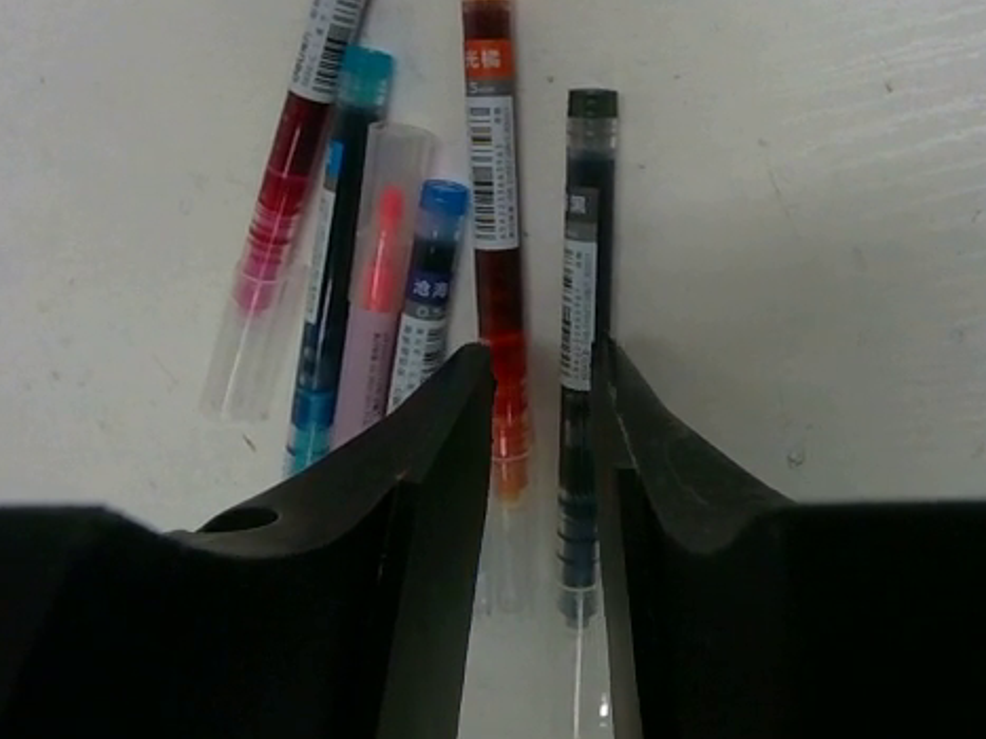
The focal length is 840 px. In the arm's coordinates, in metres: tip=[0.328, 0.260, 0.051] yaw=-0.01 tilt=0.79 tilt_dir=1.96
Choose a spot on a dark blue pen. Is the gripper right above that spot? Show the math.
Dark blue pen: pixel (366, 70)
Going straight down, the gripper lands at: (576, 334)
Gap right in the image ≈ -0.043 m
Gap up in the image ≈ 0.053 m
Image right, in the arm's axes = (cos(yaw), sin(yaw)) = (cos(-0.01), sin(-0.01)) = (1.000, -0.010)
Image up, in the arm's axes = (-sin(yaw), cos(yaw)) = (0.010, 1.000)
Move = gap right × image right + gap up × image up = -0.043 × (1.000, -0.010) + 0.053 × (0.010, 1.000) = (-0.042, 0.053) m
Target = tip + move = (0.328, 0.260) + (-0.042, 0.053) = (0.286, 0.313) m
Length of the move = √((-0.042)² + 0.053²) = 0.068 m
Lined up (within 0.02 m)? 0.068 ≥ 0.02, so no
